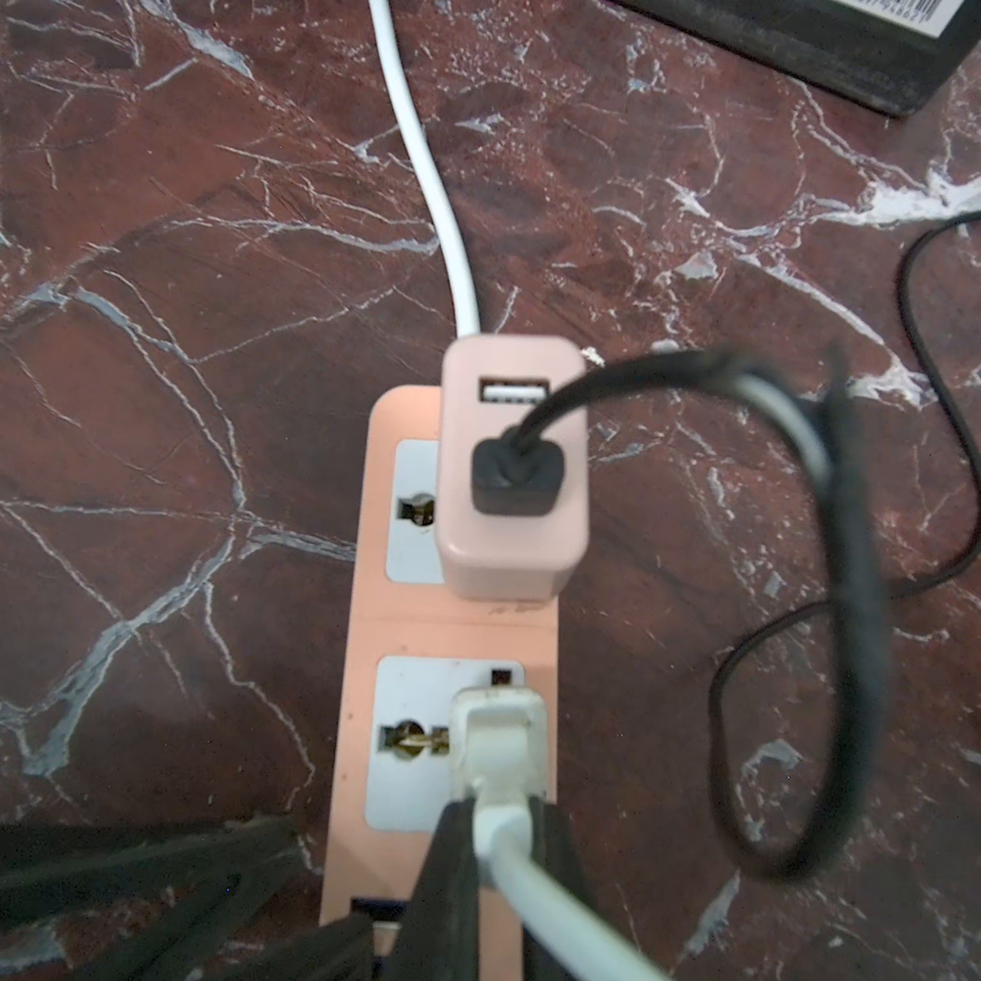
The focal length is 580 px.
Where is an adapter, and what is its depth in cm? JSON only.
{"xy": [510, 514], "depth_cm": 9.4}
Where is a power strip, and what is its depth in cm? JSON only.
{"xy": [424, 638], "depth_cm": 13.3}
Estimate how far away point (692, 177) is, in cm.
20.5
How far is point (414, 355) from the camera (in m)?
0.186
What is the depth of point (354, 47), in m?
0.218
